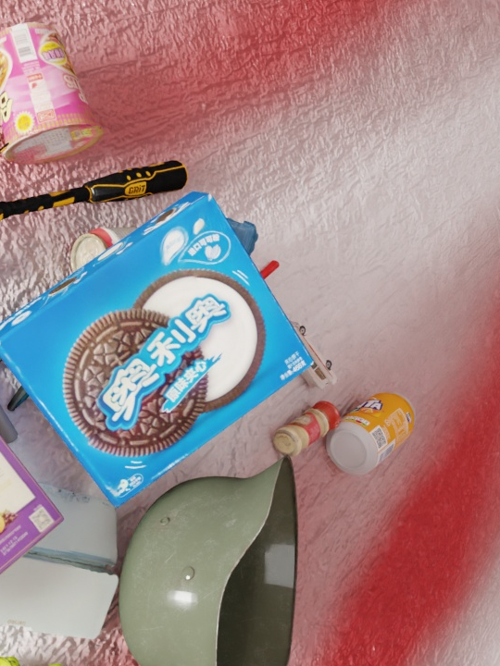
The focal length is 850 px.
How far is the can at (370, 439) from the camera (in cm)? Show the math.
Edge pixels: (334, 464), (407, 400)
Actual span ≈ 13.6 cm
Apparent span = sqrt((407 - 334)^2 + (464 - 400)^2) = 97 px
Depth = focal length * actual span / apparent span = 850 * 13.6 / 97 = 119.2 cm
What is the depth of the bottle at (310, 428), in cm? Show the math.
Edge pixels: (275, 449), (336, 408)
Actual span ≈ 9.6 cm
Apparent span = sqrt((336 - 275)^2 + (449 - 408)^2) = 73 px
Depth = focal length * actual span / apparent span = 850 * 9.6 / 73 = 111.8 cm
